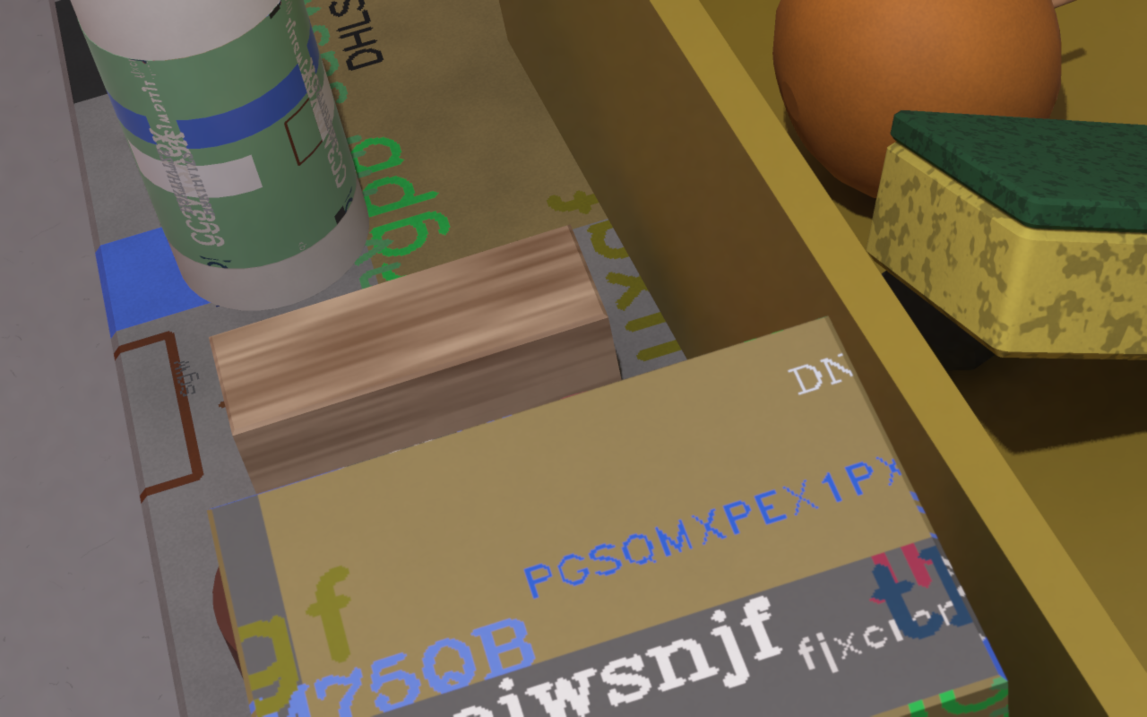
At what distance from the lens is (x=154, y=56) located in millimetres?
500

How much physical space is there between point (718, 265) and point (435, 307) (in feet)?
0.265

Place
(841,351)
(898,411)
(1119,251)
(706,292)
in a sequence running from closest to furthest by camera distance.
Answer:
(841,351) < (898,411) < (1119,251) < (706,292)

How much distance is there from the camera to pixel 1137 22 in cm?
57.7

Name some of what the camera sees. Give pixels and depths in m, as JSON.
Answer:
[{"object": "block", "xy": [414, 358], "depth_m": 0.505}]

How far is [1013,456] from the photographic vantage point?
49.5 centimetres

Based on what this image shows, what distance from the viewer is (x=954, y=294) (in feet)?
1.492

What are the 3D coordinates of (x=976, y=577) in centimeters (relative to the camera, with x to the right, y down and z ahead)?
(6.2, 3.4, 35.8)

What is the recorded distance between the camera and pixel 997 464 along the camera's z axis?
0.349 meters

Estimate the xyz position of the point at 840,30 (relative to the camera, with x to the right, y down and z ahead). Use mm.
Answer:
(58, -71, 505)

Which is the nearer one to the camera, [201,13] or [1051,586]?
[1051,586]

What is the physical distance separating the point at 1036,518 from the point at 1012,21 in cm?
18.9

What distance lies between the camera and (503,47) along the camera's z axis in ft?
2.003

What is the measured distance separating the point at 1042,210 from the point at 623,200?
128 mm

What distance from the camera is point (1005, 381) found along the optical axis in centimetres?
50.9

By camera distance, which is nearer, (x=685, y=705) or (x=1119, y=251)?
(x=685, y=705)

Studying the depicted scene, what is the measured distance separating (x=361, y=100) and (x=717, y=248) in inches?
7.04

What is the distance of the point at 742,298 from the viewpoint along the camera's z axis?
448 millimetres
